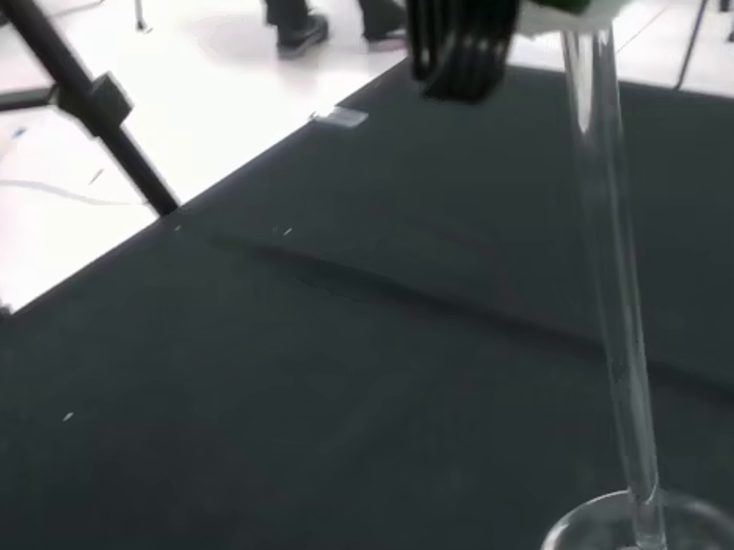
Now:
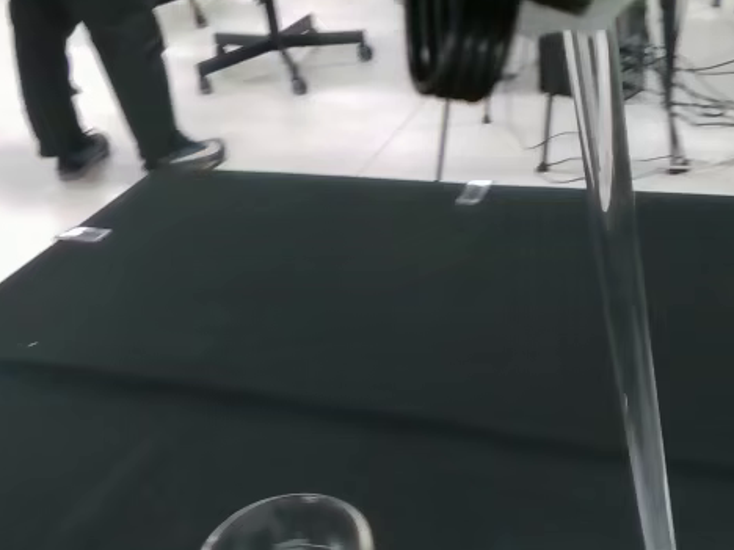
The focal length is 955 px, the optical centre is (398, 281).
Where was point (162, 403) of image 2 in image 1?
[429, 320]
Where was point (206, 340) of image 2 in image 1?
[477, 255]
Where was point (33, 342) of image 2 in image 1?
[288, 229]
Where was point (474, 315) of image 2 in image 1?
out of view
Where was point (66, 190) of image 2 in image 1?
[284, 67]
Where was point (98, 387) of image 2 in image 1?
[357, 291]
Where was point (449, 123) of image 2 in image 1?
[696, 35]
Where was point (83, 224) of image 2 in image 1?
[339, 104]
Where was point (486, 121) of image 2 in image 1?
[732, 40]
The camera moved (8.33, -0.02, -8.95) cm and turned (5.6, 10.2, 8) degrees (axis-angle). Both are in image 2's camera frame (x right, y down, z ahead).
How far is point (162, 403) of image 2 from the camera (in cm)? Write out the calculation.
Match in image 1: (429, 320)
Lens distortion: small
With the camera's turn undone = (429, 320) rotated by (-5.6, -10.2, -8) degrees = (270, 422)
Shift in x = 270 - 162 = 108 px
Pixels from centre = 270 - 398 = -128 px
Depth = (focal length · move right - pixels from centre · move ahead) / shift = (955 · 8.33 - (-128) · (-8.95)) / 108 = (7955.15 - 1145.6) / 108 = 6809.55 / 108 = 63.1 cm
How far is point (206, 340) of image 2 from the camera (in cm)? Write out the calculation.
Match in image 1: (477, 255)
Lens distortion: small
With the camera's turn undone = (477, 255) rotated by (-5.6, -10.2, -8) degrees = (309, 350)
Shift in x = 309 - 206 = 103 px
Pixels from centre = 309 - 398 = -89 px
Depth = (focal length · move right - pixels from centre · move ahead) / shift = (955 · 8.33 - (-89) · (-8.95)) / 103 = (7955.15 - 796.55) / 103 = 7158.6 / 103 = 69.5 cm
